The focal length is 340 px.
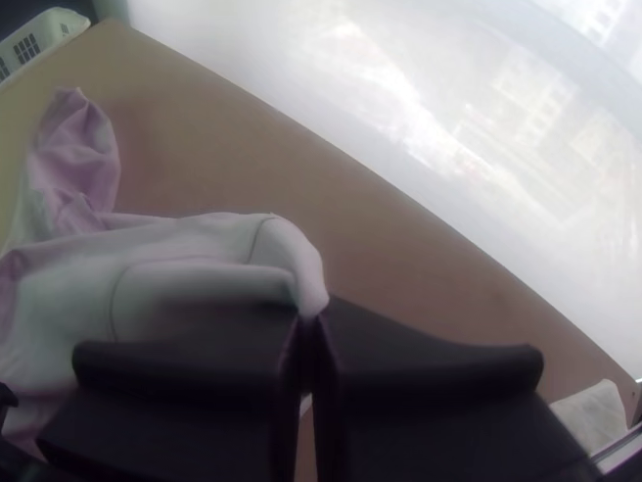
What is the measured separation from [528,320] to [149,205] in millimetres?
436

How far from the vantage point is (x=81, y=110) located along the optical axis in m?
0.35

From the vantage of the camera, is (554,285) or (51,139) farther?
(554,285)

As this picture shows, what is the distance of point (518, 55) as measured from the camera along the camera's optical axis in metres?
0.35

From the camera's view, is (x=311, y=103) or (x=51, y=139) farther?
(x=311, y=103)

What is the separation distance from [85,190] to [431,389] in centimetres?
38.5

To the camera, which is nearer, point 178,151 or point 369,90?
point 178,151

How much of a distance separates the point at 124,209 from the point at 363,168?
10.76 inches

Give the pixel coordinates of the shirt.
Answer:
(161, 277)

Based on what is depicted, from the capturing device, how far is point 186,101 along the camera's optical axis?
0.41m

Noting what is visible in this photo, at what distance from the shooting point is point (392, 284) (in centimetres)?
32.2

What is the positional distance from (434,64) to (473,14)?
114 millimetres

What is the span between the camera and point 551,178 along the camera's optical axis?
0.44 meters

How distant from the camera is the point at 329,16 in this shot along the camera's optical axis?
503 mm

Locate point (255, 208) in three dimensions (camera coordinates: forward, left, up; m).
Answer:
(0.343, 0.067, 0.034)

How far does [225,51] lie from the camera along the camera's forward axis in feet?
2.42

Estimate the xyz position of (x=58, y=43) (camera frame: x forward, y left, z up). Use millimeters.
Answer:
(457, 565, 406)

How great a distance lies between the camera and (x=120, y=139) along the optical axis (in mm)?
367
